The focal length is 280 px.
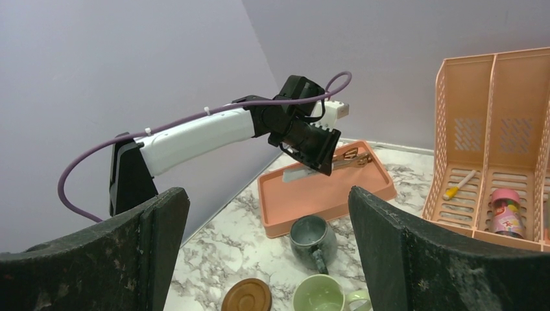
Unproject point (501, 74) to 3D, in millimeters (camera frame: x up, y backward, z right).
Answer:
(150, -504, 407)

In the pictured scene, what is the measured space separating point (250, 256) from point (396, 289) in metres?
0.63

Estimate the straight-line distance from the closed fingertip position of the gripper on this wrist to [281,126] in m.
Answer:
0.36

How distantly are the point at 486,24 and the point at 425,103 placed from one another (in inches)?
8.16

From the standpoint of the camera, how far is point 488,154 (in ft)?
1.85

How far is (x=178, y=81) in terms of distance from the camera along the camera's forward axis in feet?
2.50

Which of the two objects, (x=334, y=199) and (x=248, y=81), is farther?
(x=248, y=81)

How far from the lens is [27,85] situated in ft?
1.81

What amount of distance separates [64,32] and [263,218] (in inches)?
23.59

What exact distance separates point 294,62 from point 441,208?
1.910ft

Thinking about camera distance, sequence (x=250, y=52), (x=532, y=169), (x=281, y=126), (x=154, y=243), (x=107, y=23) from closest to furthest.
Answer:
(x=154, y=243) → (x=281, y=126) → (x=532, y=169) → (x=107, y=23) → (x=250, y=52)

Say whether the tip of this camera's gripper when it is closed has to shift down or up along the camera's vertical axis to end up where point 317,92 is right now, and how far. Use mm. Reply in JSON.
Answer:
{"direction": "up", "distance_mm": 140}

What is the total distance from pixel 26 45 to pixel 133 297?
683 mm

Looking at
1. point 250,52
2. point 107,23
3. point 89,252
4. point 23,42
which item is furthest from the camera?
point 250,52

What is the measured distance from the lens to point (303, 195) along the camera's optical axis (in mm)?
770

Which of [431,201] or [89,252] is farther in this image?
[431,201]

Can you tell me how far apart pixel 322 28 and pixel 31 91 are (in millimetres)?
676

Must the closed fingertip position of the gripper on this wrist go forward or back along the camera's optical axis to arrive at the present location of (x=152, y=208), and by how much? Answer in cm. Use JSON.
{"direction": "back", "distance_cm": 4.0}

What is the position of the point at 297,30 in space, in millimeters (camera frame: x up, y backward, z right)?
(364, -800, 60)

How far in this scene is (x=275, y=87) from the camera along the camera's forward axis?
1014 mm

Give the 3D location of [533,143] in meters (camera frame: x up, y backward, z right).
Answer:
(0.028, -0.551, 0.509)

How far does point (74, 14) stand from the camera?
0.59 metres

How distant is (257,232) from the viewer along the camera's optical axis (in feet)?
2.43

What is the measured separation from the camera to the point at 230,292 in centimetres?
60.6

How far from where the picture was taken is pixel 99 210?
26.72 inches

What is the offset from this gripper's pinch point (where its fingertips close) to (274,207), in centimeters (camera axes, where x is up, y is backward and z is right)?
(-11.7, -62.4, 0.0)

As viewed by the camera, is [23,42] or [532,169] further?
[532,169]
